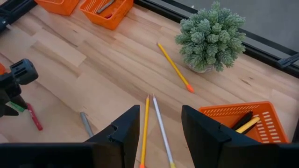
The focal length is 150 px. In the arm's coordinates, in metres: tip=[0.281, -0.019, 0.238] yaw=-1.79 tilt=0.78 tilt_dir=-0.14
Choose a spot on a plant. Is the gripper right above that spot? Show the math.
Plant: pixel (212, 37)
Where the gripper would land: (162, 138)
Gap right in the image ~ 0.104 m
Gap up in the image ~ 0.174 m
Image right, in the arm's axes = (cos(yaw), sin(yaw)) = (cos(-1.79), sin(-1.79)) = (-0.217, -0.976)
Image up, in the arm's axes = (-sin(yaw), cos(yaw)) = (0.976, -0.217)
Move = gap right * image right + gap up * image up = 0.104 * (-0.217, -0.976) + 0.174 * (0.976, -0.217) = (0.147, -0.139) m
Goal = tip + move = (0.281, -0.019) + (0.147, -0.139) = (0.428, -0.158) m
Length of the move = sqrt(0.147**2 + (-0.139)**2) = 0.202 m
Lined up (within 0.02 m)? 0.202 >= 0.02, so no
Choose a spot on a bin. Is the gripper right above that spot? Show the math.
Bin: pixel (240, 123)
Where the gripper would land: (162, 138)
Gap right in the image ~ 0.175 m
Gap up in the image ~ 0.030 m
Image right, in the arm's axes = (cos(yaw), sin(yaw)) = (cos(-1.79), sin(-1.79)) = (-0.217, -0.976)
Image up, in the arm's axes = (-sin(yaw), cos(yaw)) = (0.976, -0.217)
Move = gap right * image right + gap up * image up = 0.175 * (-0.217, -0.976) + 0.030 * (0.976, -0.217) = (-0.009, -0.177) m
Goal = tip + move = (0.281, -0.019) + (-0.009, -0.177) = (0.272, -0.196) m
Length of the move = sqrt((-0.009)**2 + (-0.177)**2) = 0.177 m
Lined up (within 0.02 m)? 0.177 >= 0.02, so no
